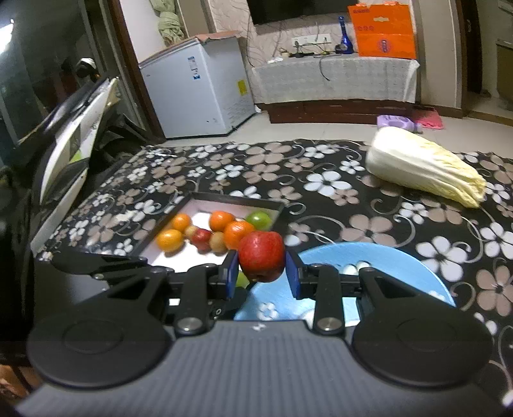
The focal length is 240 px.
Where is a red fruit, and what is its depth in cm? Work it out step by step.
Position in the image: (262, 249)
Edges: (261, 231), (261, 281)
Apparent span = 281 - 231 = 50 px
Real span ~ 3.1 cm
Distance from the camera = focal length * real span / apparent span = 240 * 3.1 / 50 = 14.9 cm
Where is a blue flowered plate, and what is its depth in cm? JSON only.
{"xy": [269, 302], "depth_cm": 22.2}
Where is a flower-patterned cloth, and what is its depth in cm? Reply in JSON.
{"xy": [333, 200], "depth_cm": 35.1}
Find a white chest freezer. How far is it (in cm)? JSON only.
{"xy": [196, 81], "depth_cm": 171.1}
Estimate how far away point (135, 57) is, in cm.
177.0
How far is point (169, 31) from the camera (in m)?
1.916
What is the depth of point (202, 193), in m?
0.374
